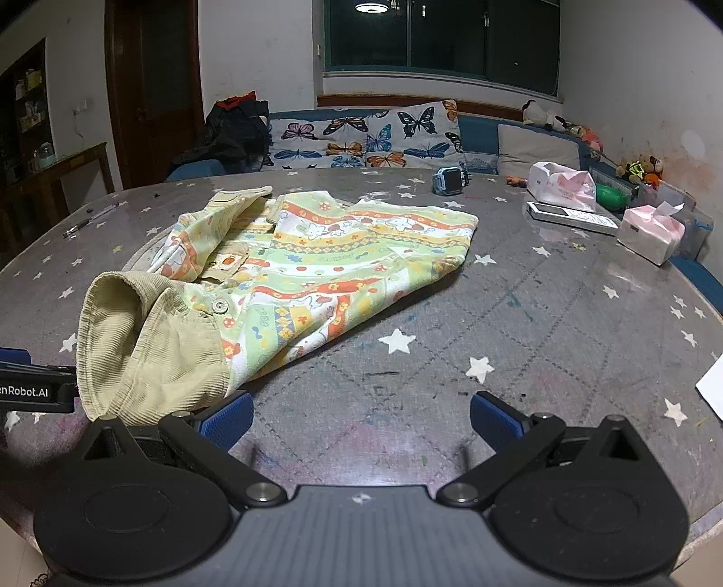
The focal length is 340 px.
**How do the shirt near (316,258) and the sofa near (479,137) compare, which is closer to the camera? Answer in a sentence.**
Between the shirt near (316,258) and the sofa near (479,137), the one that comes first in depth is the shirt.

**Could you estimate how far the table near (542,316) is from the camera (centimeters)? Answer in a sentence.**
The depth at the table near (542,316) is 25.4 centimeters.

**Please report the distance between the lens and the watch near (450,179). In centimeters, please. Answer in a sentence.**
The watch near (450,179) lies at roughly 48.6 centimeters from the camera.

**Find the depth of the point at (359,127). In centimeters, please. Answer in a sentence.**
From where the picture was taken, the point at (359,127) is about 176.9 centimeters away.

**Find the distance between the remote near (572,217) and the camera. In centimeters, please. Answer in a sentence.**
The depth of the remote near (572,217) is 42.1 centimeters.

